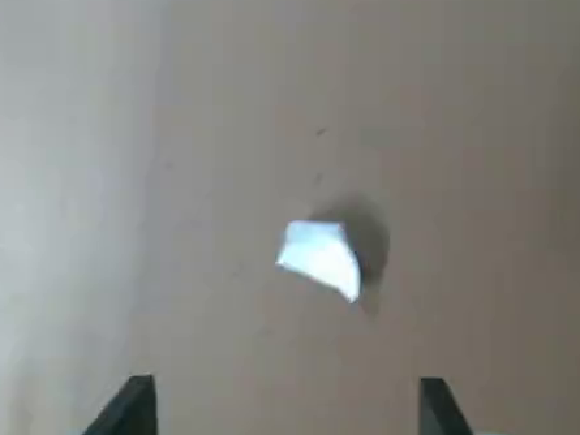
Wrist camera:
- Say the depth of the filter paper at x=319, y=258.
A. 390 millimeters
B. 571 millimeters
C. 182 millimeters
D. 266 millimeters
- A
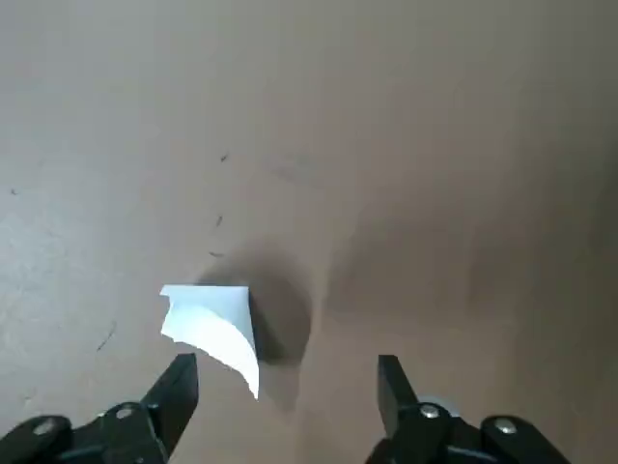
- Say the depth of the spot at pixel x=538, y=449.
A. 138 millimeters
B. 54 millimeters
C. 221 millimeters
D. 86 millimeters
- D
